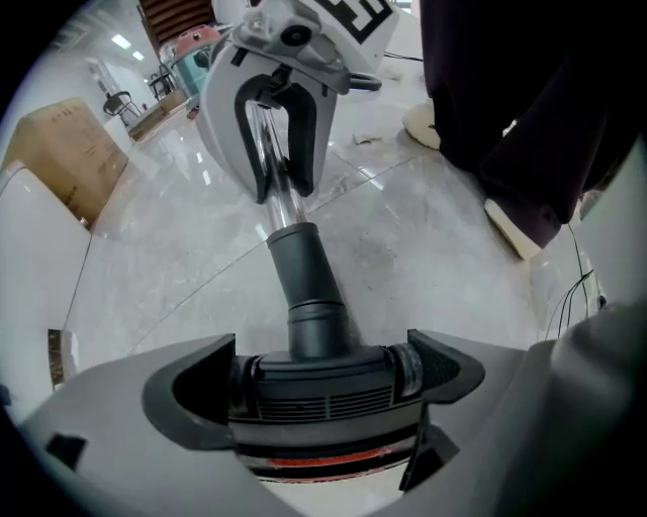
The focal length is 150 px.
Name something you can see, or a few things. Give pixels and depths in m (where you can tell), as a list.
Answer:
- black floor nozzle (324, 415)
- chrome wand (278, 191): 0.110 m

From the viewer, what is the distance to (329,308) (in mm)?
96

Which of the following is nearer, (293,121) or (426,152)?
(293,121)

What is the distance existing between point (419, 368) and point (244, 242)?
0.181 metres

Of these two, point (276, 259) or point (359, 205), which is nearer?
point (276, 259)

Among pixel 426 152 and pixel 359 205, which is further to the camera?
pixel 426 152

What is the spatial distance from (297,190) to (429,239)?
142 mm

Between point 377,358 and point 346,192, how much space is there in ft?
0.549

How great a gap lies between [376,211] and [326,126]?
0.324 ft

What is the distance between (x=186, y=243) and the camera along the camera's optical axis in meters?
0.159

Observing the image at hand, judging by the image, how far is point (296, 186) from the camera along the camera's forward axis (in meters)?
0.123

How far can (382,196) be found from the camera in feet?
0.551

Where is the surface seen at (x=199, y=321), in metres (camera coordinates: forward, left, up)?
(0.125, 0.124, -0.062)

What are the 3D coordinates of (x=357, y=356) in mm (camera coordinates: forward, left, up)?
(75, -19, -53)

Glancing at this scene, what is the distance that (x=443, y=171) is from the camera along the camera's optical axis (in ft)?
0.618

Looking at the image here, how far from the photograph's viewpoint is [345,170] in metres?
0.188

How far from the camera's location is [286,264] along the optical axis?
10.4cm

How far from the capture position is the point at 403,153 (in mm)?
203
